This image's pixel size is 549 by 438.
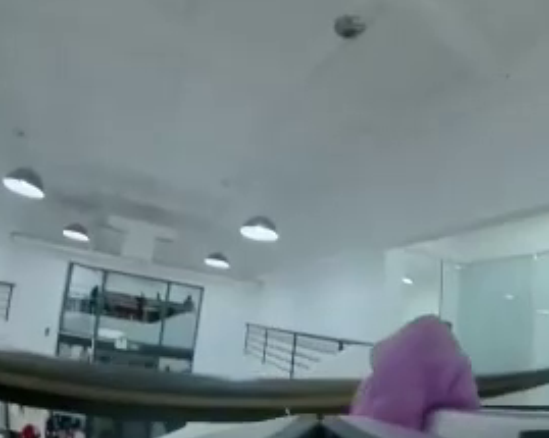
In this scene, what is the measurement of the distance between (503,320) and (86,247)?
8.175 meters

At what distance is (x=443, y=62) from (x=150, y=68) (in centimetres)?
302.7

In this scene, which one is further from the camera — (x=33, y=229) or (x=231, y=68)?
(x=33, y=229)

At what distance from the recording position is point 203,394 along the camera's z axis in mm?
419

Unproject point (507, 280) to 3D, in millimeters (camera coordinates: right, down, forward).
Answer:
(3225, 774, 3528)

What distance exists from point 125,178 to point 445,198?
204.67 inches

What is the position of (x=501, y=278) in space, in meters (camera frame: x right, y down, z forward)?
(3.186, 0.761, 3.619)

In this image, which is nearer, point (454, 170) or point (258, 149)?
point (454, 170)

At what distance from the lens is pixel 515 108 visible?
215.1 cm

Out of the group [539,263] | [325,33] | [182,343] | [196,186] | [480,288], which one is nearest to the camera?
[325,33]

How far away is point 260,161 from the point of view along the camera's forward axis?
4.731m

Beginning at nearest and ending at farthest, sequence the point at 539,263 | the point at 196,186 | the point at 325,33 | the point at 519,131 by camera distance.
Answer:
the point at 519,131, the point at 325,33, the point at 539,263, the point at 196,186

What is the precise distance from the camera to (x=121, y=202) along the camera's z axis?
6520 mm

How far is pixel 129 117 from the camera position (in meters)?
4.065

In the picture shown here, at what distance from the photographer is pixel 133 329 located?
700.2 cm

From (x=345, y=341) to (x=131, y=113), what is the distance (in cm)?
421.6

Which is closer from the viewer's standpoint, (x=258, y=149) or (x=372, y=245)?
(x=372, y=245)

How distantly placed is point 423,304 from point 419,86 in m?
3.002

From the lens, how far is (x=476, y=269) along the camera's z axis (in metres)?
4.015

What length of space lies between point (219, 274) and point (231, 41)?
6.035 m

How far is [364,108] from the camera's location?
3413 millimetres

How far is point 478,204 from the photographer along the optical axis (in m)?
2.345

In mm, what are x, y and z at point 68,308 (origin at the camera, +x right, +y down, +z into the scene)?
(-4906, 1961, 6480)
